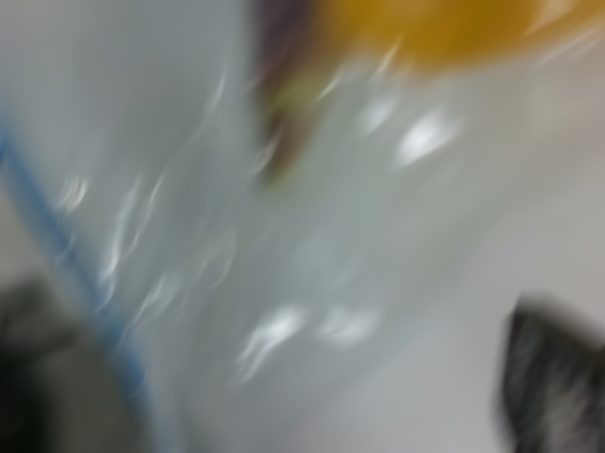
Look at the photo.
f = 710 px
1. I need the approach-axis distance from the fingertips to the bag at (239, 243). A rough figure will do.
0.22 m
